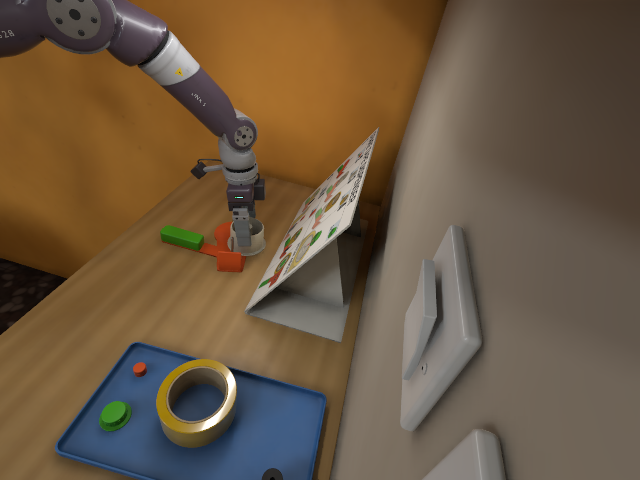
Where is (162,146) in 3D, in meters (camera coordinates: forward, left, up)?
(1.106, 0.506, 0.300)

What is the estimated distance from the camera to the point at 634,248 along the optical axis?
79mm

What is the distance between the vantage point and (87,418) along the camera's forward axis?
1.567 ft

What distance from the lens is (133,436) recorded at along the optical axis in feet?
1.541

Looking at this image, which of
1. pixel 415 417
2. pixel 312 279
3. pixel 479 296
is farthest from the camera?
pixel 312 279

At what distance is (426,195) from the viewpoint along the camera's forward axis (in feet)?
1.156

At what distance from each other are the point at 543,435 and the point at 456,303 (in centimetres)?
6.9

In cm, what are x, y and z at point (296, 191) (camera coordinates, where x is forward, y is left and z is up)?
(103.5, 7.1, 14.6)

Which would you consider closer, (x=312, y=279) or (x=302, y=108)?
(x=312, y=279)

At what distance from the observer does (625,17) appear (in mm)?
106

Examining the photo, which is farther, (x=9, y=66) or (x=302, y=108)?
(x=9, y=66)

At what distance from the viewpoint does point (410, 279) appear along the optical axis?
316 millimetres

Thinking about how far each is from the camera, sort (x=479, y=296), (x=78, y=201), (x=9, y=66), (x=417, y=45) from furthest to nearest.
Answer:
(x=78, y=201) > (x=9, y=66) > (x=417, y=45) > (x=479, y=296)

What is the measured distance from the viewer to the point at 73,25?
40.5 cm

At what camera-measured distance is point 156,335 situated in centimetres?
59.6

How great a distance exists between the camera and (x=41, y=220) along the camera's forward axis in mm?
1470

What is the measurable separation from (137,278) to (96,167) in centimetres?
76.7

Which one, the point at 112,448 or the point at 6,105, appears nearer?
the point at 112,448

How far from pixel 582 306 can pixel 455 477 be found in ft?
0.226

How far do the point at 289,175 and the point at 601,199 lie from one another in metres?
0.999

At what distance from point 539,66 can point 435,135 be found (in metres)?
0.246

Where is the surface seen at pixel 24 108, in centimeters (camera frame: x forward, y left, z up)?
(114.5, 98.2, 43.7)

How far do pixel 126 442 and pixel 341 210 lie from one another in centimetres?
44.9
